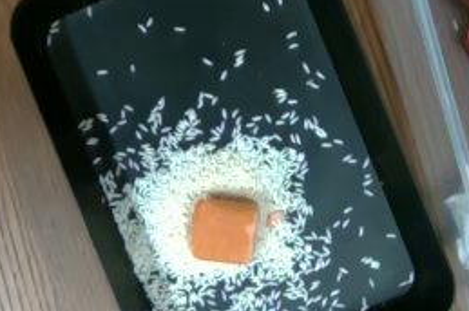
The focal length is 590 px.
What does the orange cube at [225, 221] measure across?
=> My estimate is 38 mm.
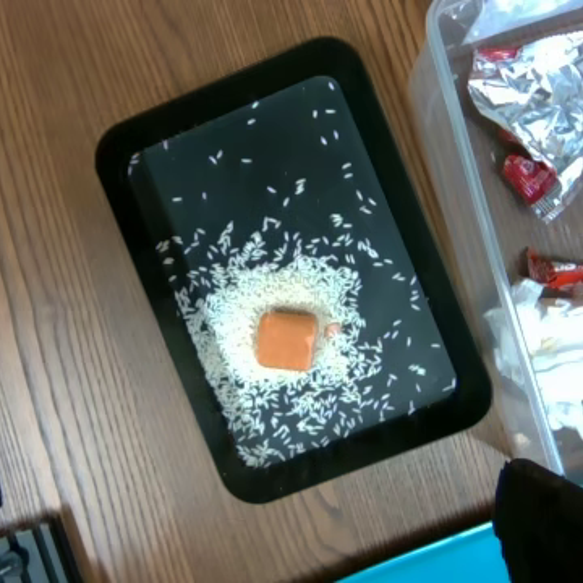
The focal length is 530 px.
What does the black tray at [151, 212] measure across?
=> My estimate is 200 mm.
